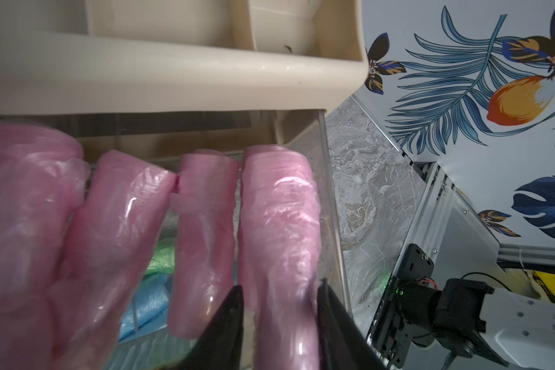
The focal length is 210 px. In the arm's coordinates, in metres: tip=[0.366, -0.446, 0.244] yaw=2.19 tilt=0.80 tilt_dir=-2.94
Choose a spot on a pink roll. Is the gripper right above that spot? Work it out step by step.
Pink roll: pixel (36, 172)
Where the gripper would land: (282, 297)
Offset right in the image ≈ -0.101 m
Offset up in the image ≈ 0.050 m
Image right, in the arm's axes = (cos(yaw), sin(yaw)) = (cos(2.19), sin(2.19)) = (-0.580, 0.814)
Image up, in the arm's axes = (-sin(yaw), cos(yaw)) = (-0.814, -0.580)
Move = offset right * image right + offset up * image up = -0.101 * (-0.580, 0.814) + 0.050 * (-0.814, -0.580) = (0.018, -0.111) m
Goal = tip + move = (0.366, -0.446) + (0.018, -0.111) = (0.384, -0.557) m
Length of the move = sqrt(0.018^2 + (-0.111)^2) = 0.112 m
Lined up (within 0.02 m)? 0.112 >= 0.02, so no
